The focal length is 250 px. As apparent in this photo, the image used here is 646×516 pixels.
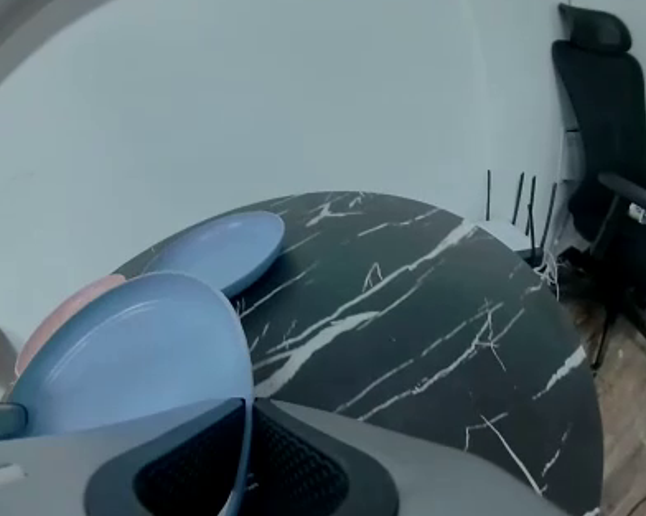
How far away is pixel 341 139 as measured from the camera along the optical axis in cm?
61.4

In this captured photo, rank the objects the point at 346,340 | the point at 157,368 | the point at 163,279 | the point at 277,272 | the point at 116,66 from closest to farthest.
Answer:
the point at 157,368 → the point at 163,279 → the point at 346,340 → the point at 277,272 → the point at 116,66

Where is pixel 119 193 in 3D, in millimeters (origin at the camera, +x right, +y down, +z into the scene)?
(-481, -172, 464)

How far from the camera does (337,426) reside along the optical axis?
0.255 feet

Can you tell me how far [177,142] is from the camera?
0.477 metres

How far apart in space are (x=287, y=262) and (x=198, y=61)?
1.630 feet

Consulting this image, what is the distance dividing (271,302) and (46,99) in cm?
70.8

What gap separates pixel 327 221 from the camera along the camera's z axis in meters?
0.403

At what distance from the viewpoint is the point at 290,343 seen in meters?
0.214

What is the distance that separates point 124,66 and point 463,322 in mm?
730

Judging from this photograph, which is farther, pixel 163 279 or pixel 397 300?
pixel 397 300

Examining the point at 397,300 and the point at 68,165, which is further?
the point at 68,165

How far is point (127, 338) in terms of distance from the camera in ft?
0.452

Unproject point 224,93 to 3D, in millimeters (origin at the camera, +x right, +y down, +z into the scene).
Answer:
(-196, -376, 475)

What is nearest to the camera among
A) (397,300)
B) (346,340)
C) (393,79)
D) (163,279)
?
(163,279)

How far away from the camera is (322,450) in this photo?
6.1cm

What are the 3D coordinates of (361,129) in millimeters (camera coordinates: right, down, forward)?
(109, -325, 621)

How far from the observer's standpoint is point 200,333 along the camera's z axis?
133 millimetres

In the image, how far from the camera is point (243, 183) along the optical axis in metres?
0.573

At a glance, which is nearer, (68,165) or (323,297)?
(323,297)

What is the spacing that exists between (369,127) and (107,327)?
2.253 feet

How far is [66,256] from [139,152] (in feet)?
1.237

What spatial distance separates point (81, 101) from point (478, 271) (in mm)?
782
